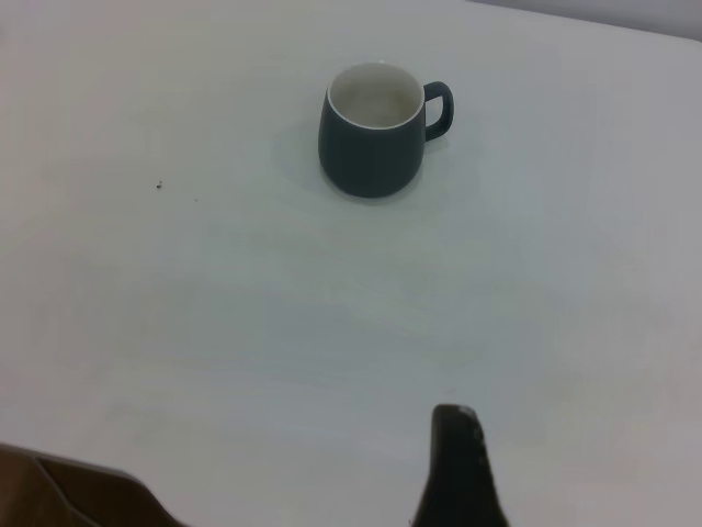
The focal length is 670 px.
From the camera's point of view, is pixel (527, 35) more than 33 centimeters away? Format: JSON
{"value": true}
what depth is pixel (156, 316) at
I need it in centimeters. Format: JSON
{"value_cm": 52.3}
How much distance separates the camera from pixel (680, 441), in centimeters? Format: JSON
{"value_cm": 48.5}
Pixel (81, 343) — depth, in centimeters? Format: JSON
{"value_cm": 50.9}
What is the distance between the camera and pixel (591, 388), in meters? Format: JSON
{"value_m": 0.505}
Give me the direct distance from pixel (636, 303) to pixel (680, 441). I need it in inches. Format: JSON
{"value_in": 4.5}
